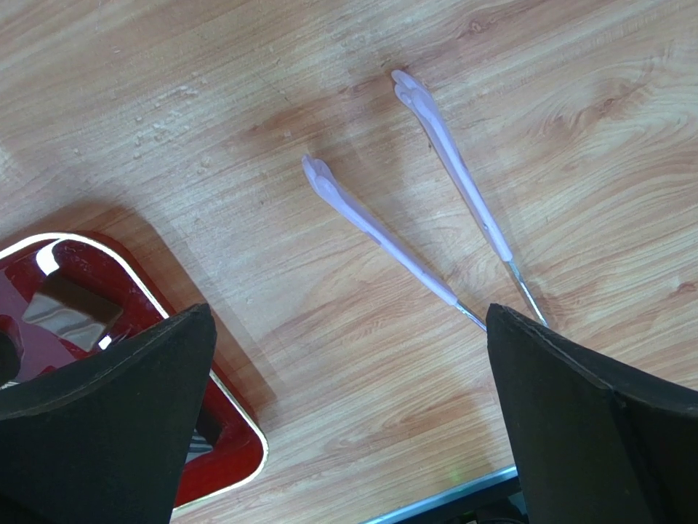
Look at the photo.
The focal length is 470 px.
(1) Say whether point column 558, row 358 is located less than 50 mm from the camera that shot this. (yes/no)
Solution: No.
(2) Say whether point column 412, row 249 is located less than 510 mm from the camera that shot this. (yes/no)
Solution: Yes.
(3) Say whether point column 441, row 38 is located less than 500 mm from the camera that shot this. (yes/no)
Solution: Yes.
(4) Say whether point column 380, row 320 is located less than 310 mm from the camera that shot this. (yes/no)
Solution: Yes.
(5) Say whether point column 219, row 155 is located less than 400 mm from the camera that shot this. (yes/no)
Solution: Yes.
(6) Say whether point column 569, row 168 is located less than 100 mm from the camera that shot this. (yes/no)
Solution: No.
